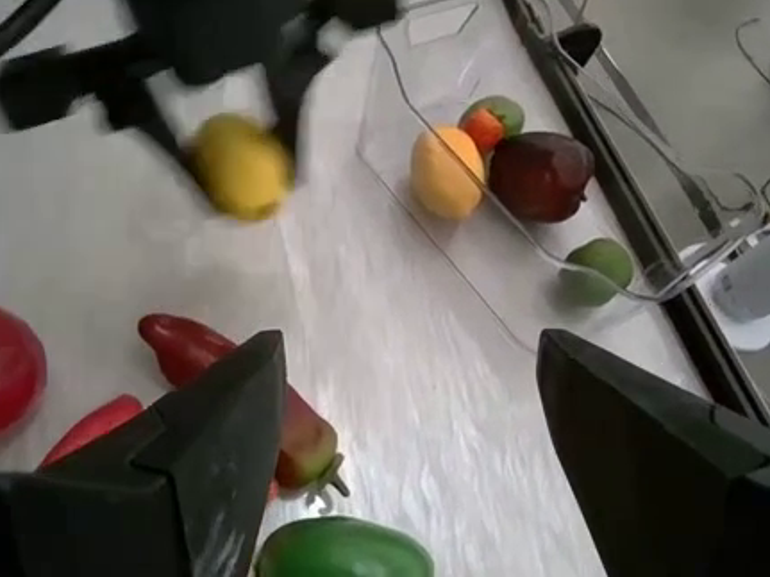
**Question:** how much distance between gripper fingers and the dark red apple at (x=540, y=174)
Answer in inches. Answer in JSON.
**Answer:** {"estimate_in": 13.9}

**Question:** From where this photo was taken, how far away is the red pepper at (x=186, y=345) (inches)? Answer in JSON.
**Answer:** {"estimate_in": 12.1}

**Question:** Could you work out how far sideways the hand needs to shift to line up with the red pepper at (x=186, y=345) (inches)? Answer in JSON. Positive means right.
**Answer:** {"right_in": -4.0}

